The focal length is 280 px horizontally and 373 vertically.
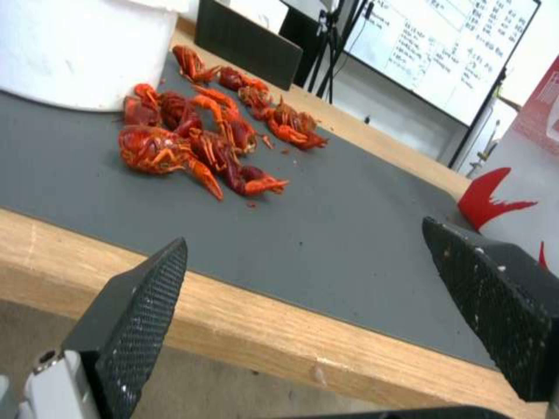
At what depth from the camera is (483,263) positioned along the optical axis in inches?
3.37

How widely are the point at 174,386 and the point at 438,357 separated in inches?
34.43

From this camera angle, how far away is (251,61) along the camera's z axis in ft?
2.036

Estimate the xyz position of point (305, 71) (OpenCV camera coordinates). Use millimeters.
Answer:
(193, -782, 2088)

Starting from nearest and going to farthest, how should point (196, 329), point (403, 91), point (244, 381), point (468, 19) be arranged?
point (196, 329), point (244, 381), point (468, 19), point (403, 91)

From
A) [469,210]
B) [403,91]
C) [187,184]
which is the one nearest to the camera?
[187,184]

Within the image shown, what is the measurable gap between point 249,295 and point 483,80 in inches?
129.43

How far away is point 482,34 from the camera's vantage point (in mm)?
2469

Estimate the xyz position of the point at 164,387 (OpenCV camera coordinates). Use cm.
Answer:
(-35.6, 40.6, 88.4)

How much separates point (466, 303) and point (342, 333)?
0.117 meters

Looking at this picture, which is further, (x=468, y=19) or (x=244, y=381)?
(x=468, y=19)

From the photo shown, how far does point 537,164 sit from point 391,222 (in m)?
0.273

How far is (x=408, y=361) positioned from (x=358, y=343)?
0.138ft

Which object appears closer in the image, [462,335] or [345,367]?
[345,367]

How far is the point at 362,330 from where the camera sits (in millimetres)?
212

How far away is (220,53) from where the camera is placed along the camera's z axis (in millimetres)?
608

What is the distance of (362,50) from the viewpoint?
2434mm

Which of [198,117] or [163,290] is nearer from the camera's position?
[163,290]

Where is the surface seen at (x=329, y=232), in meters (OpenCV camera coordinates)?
(0.051, 0.014, 0.288)

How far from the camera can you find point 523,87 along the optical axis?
2714 mm

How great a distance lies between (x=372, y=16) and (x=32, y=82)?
257.2 centimetres

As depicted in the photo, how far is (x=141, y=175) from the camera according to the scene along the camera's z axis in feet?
0.742

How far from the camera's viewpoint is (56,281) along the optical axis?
5.74 inches
